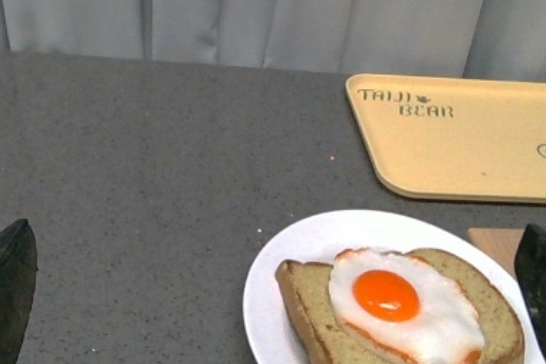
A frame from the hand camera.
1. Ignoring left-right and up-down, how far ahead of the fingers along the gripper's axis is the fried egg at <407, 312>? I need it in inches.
6.4 inches
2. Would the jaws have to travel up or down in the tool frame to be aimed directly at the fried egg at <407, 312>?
down
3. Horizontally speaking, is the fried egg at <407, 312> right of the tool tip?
yes
